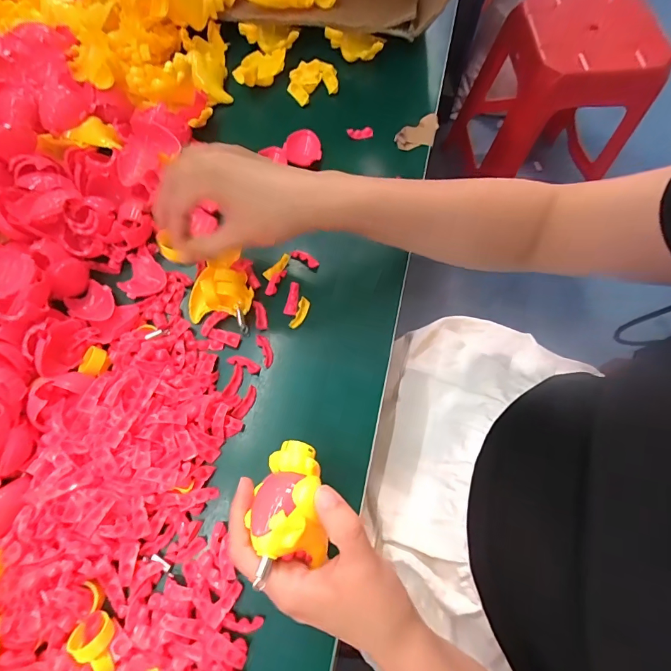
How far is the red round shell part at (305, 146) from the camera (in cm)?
39.9
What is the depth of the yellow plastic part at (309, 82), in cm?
43.2
